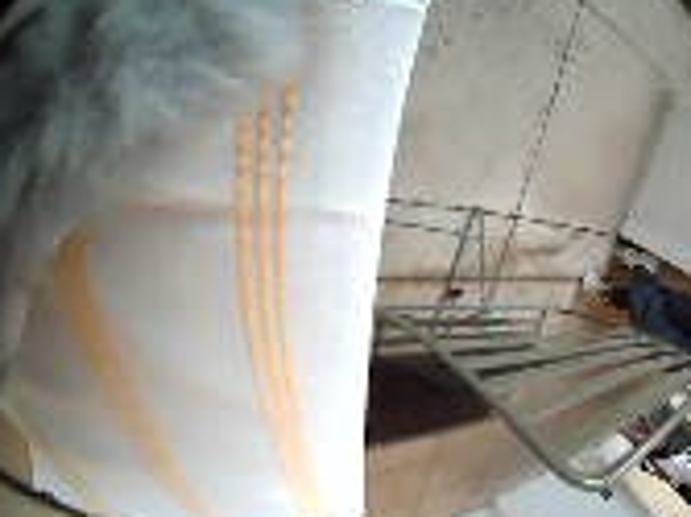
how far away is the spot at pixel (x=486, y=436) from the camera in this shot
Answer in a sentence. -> Relative to the camera, the spot at pixel (x=486, y=436) sits at a depth of 153.9 centimetres.
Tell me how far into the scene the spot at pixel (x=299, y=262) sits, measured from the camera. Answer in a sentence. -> From the look of it, the spot at pixel (x=299, y=262) is 10.3 centimetres from the camera.
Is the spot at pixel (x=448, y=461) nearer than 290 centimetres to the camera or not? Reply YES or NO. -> YES.
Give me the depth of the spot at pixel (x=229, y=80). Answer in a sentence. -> From the look of it, the spot at pixel (x=229, y=80) is 7.9 centimetres from the camera.
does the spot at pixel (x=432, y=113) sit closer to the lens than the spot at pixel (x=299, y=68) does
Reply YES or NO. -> NO.
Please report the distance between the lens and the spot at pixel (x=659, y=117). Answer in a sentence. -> The scene depth at the spot at pixel (x=659, y=117) is 83.7 centimetres.
